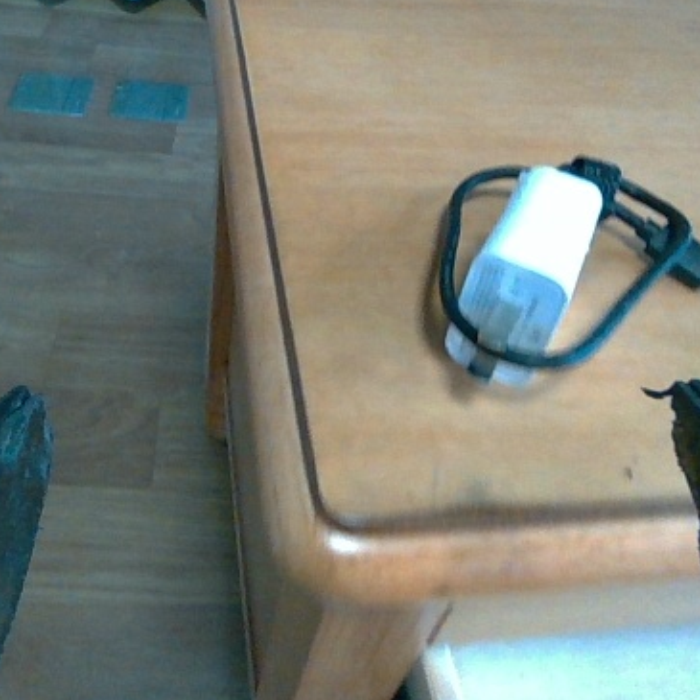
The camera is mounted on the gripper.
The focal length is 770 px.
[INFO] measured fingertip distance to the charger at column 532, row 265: 0.098 m
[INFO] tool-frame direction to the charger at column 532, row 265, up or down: down
